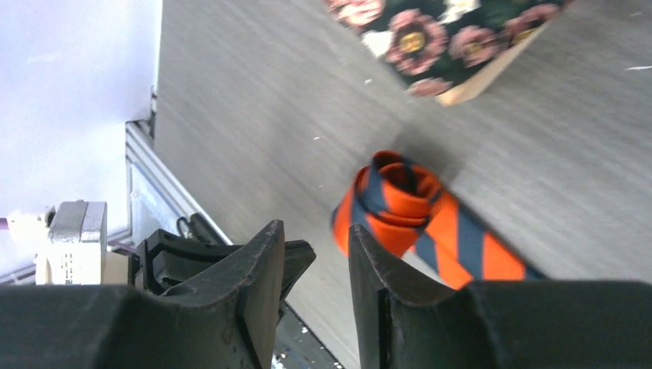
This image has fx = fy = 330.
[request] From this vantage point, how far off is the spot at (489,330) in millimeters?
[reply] about 34 mm
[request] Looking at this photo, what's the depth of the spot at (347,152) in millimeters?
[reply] about 283 mm
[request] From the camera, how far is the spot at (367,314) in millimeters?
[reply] about 92 mm
